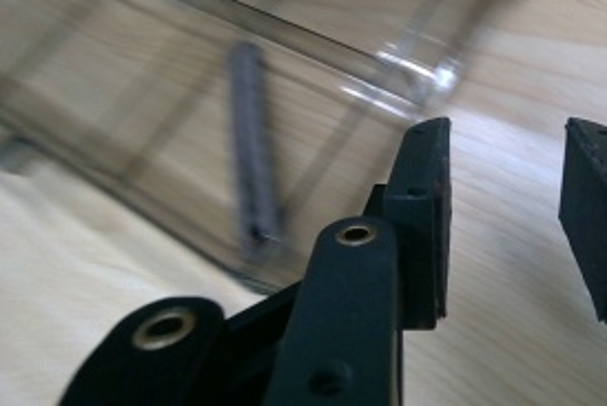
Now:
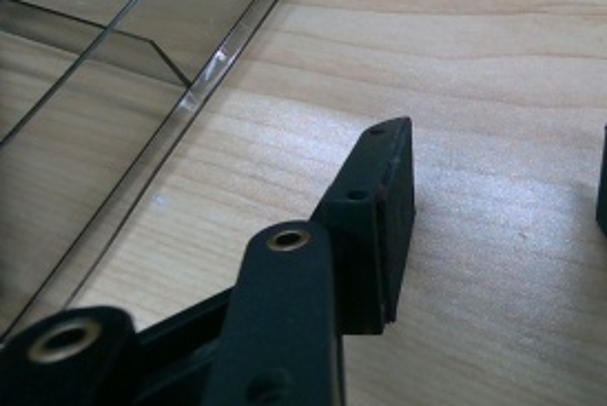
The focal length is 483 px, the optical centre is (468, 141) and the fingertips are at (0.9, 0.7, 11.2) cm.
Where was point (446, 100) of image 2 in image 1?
out of view
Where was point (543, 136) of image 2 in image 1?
out of view
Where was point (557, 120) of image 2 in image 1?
out of view
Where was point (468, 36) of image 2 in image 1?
out of view
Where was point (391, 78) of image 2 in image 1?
[586, 108]
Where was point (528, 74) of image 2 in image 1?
out of view
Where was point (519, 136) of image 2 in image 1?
out of view
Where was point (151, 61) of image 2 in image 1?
[389, 76]
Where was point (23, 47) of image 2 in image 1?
[283, 55]
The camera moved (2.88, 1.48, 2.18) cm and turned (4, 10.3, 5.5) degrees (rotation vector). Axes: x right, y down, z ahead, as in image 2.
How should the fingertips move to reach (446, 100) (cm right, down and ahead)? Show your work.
In image 1: out of view, so can't triangulate
Estimated depth ≈ 12.4 cm
Right of the camera = (x - centre x) × depth / focal length = (446 - 468) × 12.4 / 483 = -0.6 cm
Down from the camera = (y - centre y) × depth / focal length = (100 - 141) × 12.4 / 483 = -1.1 cm
From the fingertips = (right, down, depth) - fingertips = (-0.6, -1.1, 12.4) - (0.9, 0.7, 11.2) = (-1.5, -1.8, 1.2) cm
Would closing now pinch that exact spot? no
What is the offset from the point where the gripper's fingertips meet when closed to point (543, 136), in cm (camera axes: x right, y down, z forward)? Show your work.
In image 1: out of view, so can't triangulate
Estimated depth ≈ 11.9 cm
Right of the camera = (x - centre x) × depth / focal length = (543 - 468) × 11.9 / 483 = 1.8 cm
Down from the camera = (y - centre y) × depth / focal length = (136 - 141) × 11.9 / 483 = -0.1 cm
From the fingertips = (right, down, depth) - fingertips = (1.8, -0.1, 11.9) - (0.9, 0.7, 11.2) = (0.9, -0.8, 0.7) cm
Would closing now pinch that exact spot? maybe
